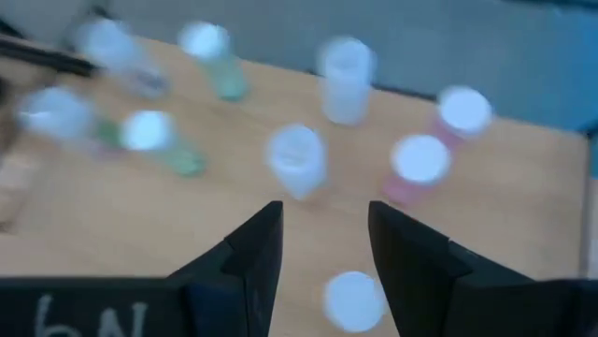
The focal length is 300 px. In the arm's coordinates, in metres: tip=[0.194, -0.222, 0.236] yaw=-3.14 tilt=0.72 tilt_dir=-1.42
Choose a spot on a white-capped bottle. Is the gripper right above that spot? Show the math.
White-capped bottle: pixel (353, 300)
Where the gripper would land: (333, 245)
Gap right in the picture ≈ 0.009 m
Gap up in the picture ≈ -0.030 m
Picture right, in the arm's axes = (cos(yaw), sin(yaw)) = (cos(-3.14), sin(-3.14)) = (-1.000, -0.002)
Picture up, in the arm's axes = (-sin(yaw), cos(yaw)) = (0.002, -1.000)
Move = gap right × picture right + gap up × picture up = 0.009 × (-1.000, -0.002) + (-0.030) × (0.002, -1.000) = (-0.009, 0.030) m
Target = tip + move = (0.194, -0.222) + (-0.009, 0.030) = (0.185, -0.192) m
Length of the move = √((-0.009)² + 0.030²) = 0.031 m
Lined up (within 0.02 m)? 0.031 ≥ 0.02, so no
